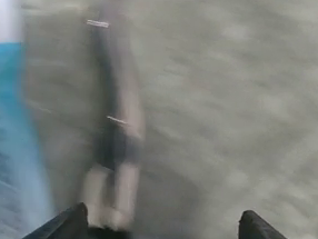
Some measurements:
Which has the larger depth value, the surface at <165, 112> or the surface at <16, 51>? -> The surface at <165, 112>
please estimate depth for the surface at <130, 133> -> 7.0 inches
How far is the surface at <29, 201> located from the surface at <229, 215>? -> 3.6 inches
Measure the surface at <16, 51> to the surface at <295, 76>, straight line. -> 4.6 inches
